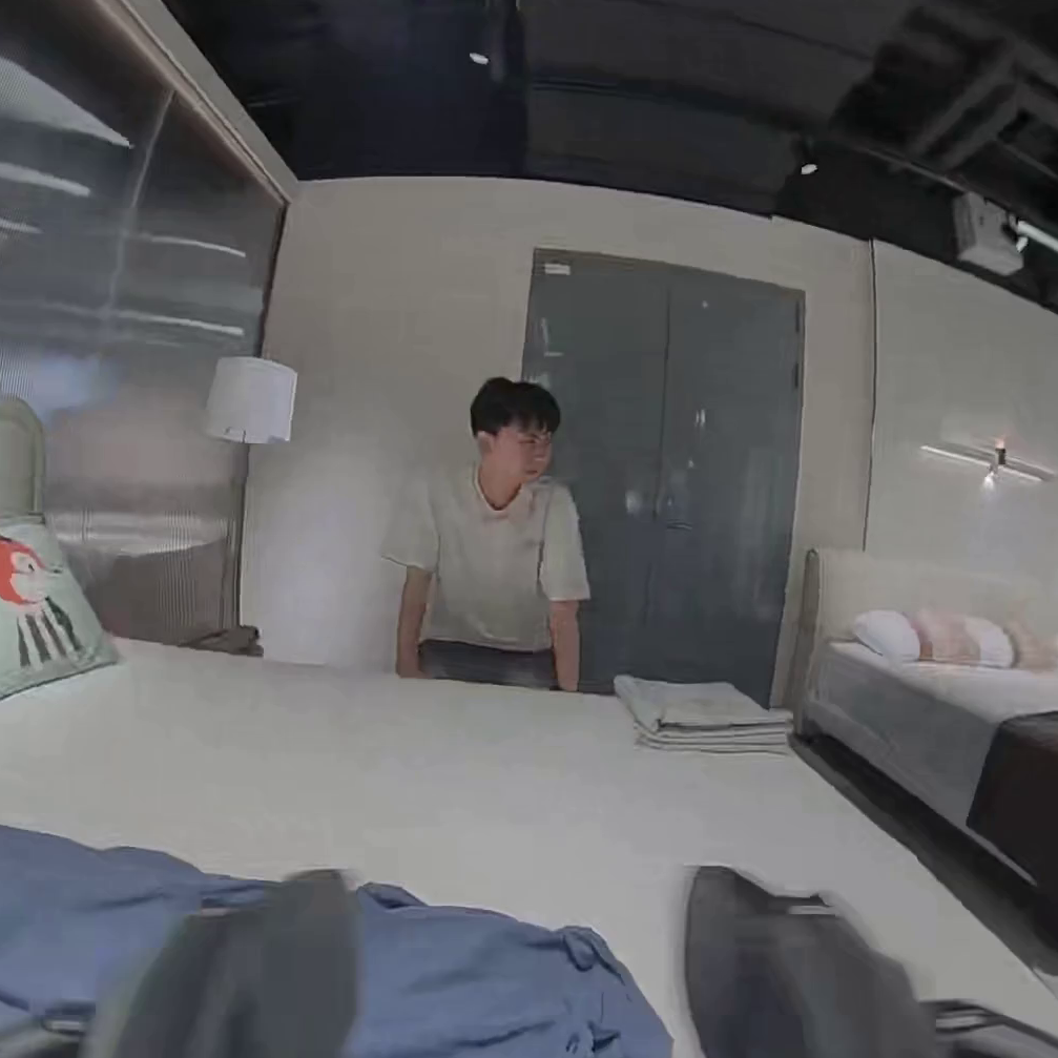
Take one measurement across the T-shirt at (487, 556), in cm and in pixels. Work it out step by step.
Real span ~ 50.4 cm
Edges: (385, 542), (585, 571)
Span in the image = sqrt((585 - 385)**2 + (571 - 542)**2) = 202 px
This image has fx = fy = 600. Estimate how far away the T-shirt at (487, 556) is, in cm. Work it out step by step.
Depth = focal length * real span / span in the image = 600 * 50.4 / 202 = 149.7 cm
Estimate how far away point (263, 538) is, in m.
2.750
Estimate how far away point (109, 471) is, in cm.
173.4
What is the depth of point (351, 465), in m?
2.739
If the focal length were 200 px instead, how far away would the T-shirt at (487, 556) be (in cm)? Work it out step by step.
Depth = focal length * real span / span in the image = 200 * 50.4 / 202 = 49.9 cm
